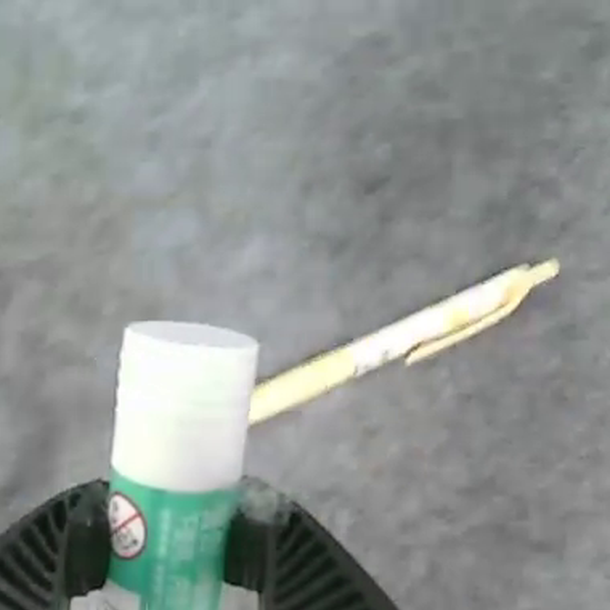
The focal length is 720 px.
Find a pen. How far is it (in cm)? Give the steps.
Pixel: (450, 321)
Edges: (396, 323), (413, 361)
Size in the image = √((413 − 396)² + (361 − 323)²) = 42 px
True size ≈ 1.5 cm
Distance from the camera = focal length × true size ÷ size in the image = 720 × 1.5 ÷ 42 = 25.7 cm
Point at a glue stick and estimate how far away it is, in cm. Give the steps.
Pixel: (187, 378)
Edges: (113, 544), (221, 555)
Size in the image = √((221 − 113)² + (555 − 544)²) = 109 px
True size ≈ 1.8 cm
Distance from the camera = focal length × true size ÷ size in the image = 720 × 1.8 ÷ 109 = 11.9 cm
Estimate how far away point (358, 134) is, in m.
0.255
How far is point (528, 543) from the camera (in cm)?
26.6
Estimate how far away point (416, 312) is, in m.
0.260
